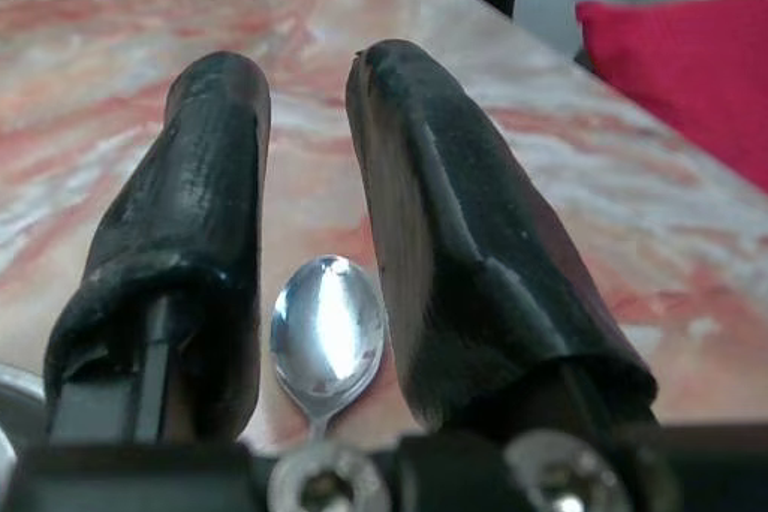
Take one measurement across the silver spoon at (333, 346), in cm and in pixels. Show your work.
True span: about 4.9 cm
Edges: (296, 272), (358, 395)
Span in the image = sqrt((358 - 296)^2 + (395 - 272)^2) = 138 px
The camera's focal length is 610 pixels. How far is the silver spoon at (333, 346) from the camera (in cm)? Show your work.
Distance = focal length * true span / span in the image = 610 * 4.9 / 138 = 21.7 cm
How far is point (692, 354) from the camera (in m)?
0.22
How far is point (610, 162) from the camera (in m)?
0.31
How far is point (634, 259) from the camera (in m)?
0.26
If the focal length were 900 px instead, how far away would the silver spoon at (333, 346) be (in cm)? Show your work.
Distance = focal length * true span / span in the image = 900 * 4.9 / 138 = 32.0 cm
